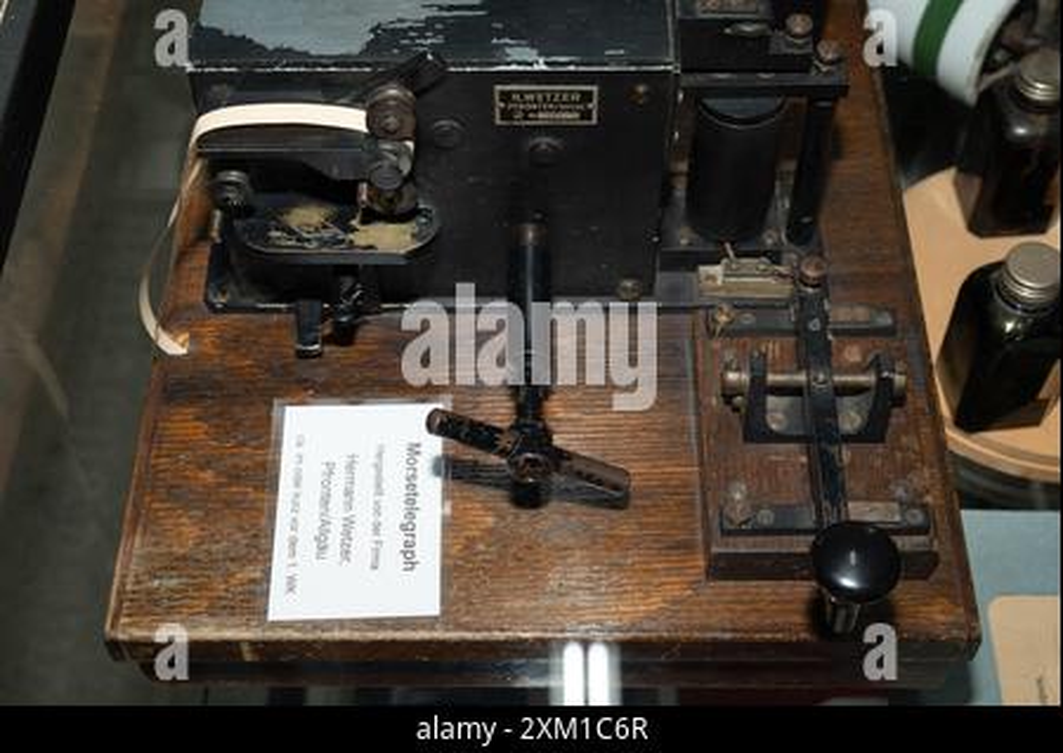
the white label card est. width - 6 centimeters
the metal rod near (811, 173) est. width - 1 centimeter
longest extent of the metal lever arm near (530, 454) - 8 centimeters
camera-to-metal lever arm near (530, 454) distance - 84 centimeters
